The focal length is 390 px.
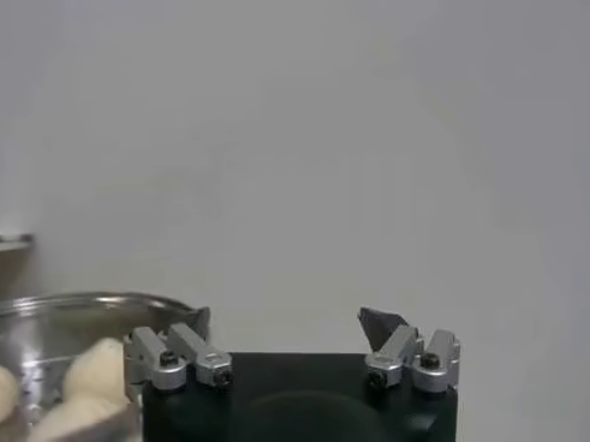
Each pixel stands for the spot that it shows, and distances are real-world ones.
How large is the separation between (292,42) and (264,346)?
42.4 centimetres

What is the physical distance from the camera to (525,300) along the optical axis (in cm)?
40.4

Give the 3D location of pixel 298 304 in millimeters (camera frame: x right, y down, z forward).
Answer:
(4, 114, 539)

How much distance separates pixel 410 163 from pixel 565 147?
0.140 m

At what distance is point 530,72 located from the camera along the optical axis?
0.387 m

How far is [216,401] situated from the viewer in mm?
134

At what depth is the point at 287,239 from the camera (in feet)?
1.769

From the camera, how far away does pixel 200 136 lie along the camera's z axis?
0.604m

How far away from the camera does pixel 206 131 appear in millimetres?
597

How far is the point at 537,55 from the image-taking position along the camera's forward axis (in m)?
0.384

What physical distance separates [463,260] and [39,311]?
465mm

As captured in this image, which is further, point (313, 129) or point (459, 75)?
point (313, 129)

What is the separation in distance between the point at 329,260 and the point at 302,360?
1.146 ft

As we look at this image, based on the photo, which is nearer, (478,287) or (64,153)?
(478,287)

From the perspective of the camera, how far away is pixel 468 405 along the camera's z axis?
0.442m

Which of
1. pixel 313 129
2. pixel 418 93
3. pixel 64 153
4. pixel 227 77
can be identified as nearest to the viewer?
pixel 418 93

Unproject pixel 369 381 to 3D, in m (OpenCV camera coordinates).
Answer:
(0.028, 0.061, 0.151)

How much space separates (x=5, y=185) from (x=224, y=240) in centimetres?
71.2

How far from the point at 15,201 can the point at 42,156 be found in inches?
6.91

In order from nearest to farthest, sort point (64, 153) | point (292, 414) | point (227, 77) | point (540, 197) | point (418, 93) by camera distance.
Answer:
point (292, 414) < point (540, 197) < point (418, 93) < point (227, 77) < point (64, 153)

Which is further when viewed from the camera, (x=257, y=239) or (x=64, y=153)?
(x=64, y=153)

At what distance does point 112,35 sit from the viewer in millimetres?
685

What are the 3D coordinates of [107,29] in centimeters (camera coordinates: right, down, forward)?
(-34.1, -34.8, 68.9)
